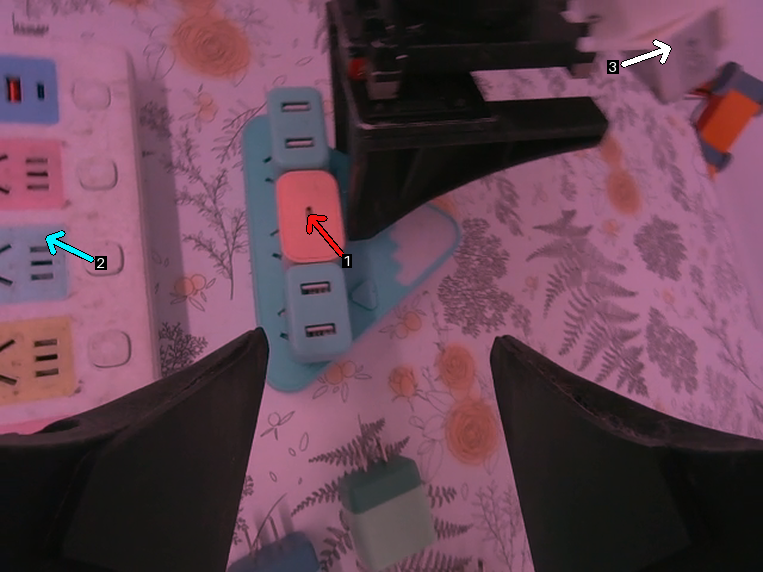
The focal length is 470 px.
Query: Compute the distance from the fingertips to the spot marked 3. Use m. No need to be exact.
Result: I estimate 0.17 metres.
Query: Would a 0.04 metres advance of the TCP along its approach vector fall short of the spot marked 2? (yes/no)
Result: Yes
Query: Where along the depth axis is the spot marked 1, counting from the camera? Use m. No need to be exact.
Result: About 0.20 metres from the camera.
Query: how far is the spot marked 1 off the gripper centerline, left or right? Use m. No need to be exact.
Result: Roughly 0.03 metres left.
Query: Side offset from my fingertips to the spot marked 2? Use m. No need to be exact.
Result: I'd say 0.15 metres left.
